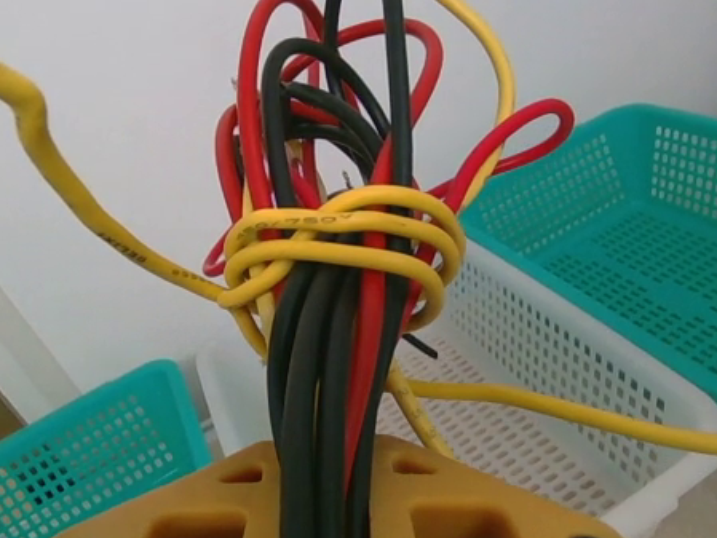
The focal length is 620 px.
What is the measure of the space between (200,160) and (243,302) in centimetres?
53.1

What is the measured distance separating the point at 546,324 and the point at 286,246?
1.399ft

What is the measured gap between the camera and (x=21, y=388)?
63.5 centimetres

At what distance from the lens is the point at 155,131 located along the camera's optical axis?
56.4 centimetres

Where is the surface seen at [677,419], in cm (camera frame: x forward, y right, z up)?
(37.8, 18.6, -8.7)

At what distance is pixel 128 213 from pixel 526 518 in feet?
1.896

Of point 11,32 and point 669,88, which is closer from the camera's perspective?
point 11,32

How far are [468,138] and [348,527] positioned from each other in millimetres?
652

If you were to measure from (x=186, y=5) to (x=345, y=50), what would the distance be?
0.155 m

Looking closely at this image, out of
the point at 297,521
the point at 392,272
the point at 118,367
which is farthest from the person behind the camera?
the point at 118,367

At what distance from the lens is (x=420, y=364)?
0.604 m

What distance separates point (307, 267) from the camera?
0.276 feet

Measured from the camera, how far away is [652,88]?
75.5 cm

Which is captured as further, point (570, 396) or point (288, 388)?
point (570, 396)

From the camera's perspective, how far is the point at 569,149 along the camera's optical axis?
66.7 centimetres

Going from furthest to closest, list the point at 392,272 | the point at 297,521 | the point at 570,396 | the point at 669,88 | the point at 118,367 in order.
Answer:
the point at 669,88 > the point at 118,367 > the point at 570,396 > the point at 392,272 > the point at 297,521

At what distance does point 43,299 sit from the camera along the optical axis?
1.976 feet

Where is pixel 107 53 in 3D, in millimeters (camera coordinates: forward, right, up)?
(521, -219, 188)

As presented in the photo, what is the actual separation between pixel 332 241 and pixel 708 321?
54.7cm

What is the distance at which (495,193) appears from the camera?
652mm

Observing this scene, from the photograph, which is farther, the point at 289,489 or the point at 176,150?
the point at 176,150

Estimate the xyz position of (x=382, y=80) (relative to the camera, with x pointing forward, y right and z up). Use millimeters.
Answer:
(612, 23, 187)

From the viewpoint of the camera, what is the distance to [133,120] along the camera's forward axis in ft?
1.814
